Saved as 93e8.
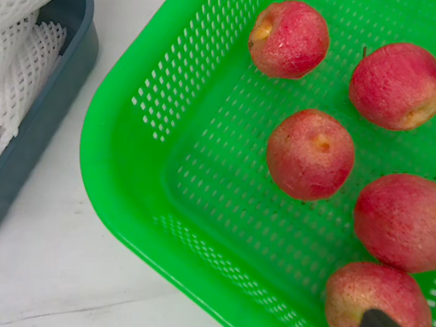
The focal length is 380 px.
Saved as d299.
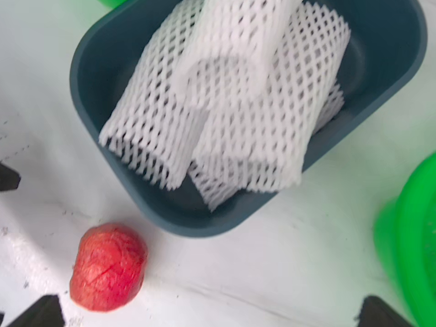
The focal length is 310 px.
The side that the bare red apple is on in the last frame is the left.
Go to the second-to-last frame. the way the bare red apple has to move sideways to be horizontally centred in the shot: left.
